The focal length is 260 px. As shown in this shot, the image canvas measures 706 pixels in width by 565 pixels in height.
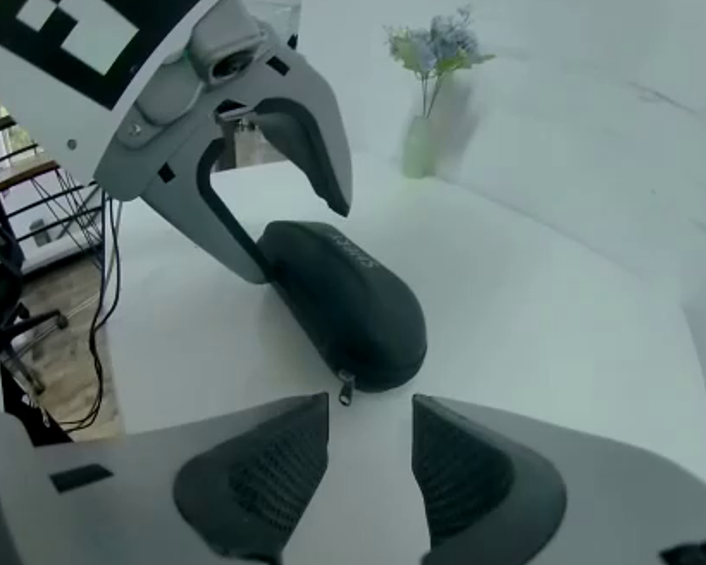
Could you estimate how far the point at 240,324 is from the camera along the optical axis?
19.3 cm

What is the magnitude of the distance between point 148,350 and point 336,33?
0.88 metres

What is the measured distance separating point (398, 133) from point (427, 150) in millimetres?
137

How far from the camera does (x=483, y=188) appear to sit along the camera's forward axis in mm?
477

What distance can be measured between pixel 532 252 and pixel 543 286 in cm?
8.6

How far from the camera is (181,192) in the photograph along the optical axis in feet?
0.37

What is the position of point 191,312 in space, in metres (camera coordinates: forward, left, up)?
(0.195, 0.130, -0.025)

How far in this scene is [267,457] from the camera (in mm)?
65

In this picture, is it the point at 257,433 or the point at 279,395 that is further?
the point at 279,395

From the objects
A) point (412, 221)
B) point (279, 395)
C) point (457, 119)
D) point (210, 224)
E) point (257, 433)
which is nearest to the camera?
point (257, 433)

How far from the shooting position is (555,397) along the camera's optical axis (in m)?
0.16

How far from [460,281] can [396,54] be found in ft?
1.31

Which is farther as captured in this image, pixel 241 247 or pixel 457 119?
pixel 457 119

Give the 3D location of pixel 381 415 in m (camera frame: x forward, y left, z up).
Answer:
(0.151, -0.017, -0.083)

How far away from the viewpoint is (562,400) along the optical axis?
0.15 meters

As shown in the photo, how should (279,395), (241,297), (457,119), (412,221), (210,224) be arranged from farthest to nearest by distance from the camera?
(457,119) > (412,221) > (241,297) > (279,395) > (210,224)

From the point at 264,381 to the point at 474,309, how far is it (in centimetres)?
19.2

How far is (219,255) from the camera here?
0.14 m

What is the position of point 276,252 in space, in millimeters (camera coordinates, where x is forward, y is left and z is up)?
(186, 56, 22)

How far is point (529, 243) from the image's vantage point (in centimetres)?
34.5

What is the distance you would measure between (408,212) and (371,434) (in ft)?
1.07

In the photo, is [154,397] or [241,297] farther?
[241,297]

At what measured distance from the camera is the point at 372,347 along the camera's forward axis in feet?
0.45
